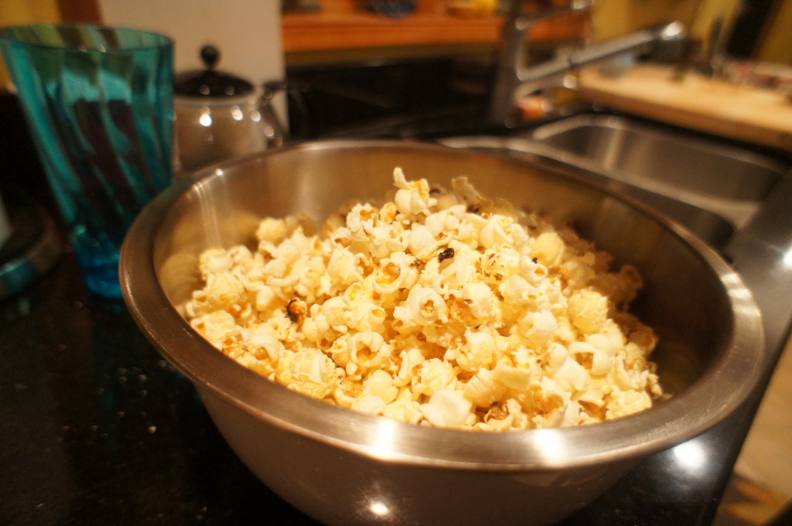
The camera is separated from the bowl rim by 25.0 cm.
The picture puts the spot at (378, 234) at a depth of 38.1 cm.
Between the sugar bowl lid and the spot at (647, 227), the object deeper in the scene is the sugar bowl lid.
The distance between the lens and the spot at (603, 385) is 36.4 cm.
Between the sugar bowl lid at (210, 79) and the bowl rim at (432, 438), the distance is 47.5 cm.
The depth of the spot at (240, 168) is 44.6 cm.
